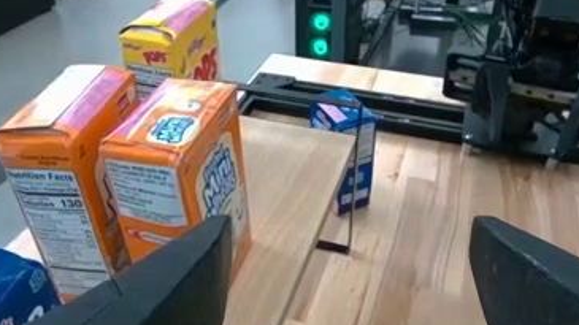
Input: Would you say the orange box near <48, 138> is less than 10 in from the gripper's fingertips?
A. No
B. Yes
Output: B
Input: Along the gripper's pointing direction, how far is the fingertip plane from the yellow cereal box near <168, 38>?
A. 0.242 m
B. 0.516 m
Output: A
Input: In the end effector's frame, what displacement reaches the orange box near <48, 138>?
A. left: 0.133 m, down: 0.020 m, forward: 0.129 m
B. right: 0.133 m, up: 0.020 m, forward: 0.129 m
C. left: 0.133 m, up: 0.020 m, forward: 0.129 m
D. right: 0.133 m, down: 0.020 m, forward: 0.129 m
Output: A
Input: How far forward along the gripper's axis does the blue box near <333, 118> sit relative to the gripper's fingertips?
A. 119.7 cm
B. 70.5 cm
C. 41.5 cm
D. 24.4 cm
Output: C
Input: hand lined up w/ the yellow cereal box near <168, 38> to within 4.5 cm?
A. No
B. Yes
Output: A
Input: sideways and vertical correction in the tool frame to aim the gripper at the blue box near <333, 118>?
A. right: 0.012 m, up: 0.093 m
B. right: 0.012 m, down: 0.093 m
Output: B
